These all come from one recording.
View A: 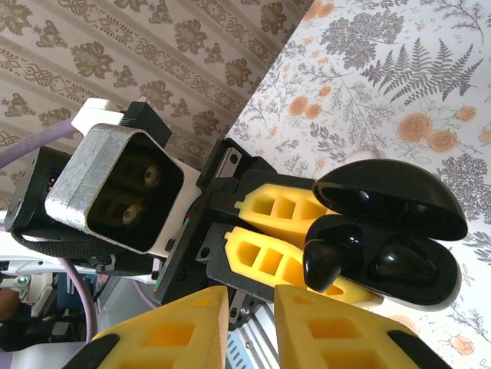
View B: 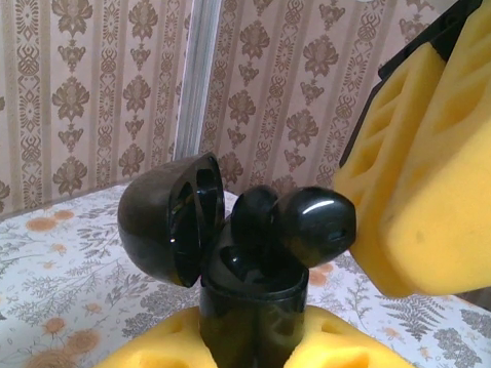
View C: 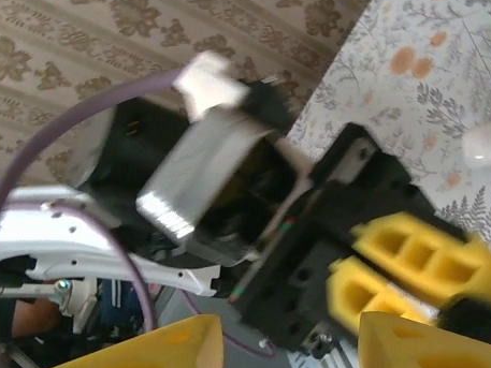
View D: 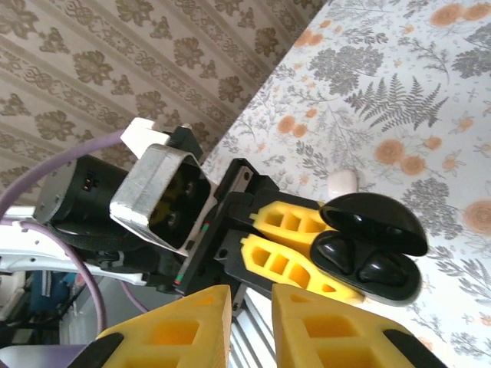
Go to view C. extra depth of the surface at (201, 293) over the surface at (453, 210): 7 cm
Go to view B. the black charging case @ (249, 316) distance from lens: 7 cm
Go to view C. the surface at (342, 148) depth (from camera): 18 cm
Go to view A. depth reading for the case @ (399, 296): 9 cm
